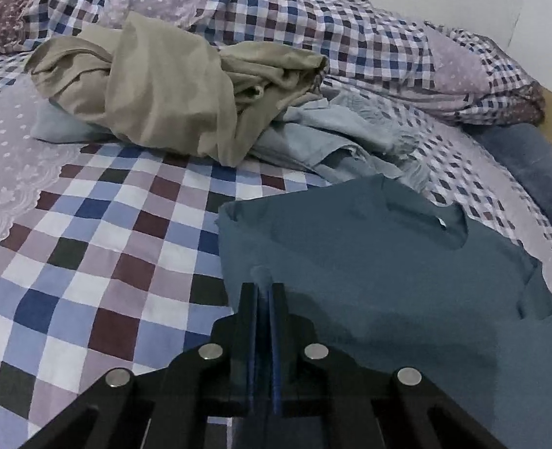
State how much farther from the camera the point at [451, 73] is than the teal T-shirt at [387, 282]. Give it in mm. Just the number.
463
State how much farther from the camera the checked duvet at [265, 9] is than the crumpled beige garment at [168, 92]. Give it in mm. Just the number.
331
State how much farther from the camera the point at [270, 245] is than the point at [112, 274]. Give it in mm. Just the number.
52
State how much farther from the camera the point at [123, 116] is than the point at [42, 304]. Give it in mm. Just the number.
105
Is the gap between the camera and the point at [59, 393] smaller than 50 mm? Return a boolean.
false
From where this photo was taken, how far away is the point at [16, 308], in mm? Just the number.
115
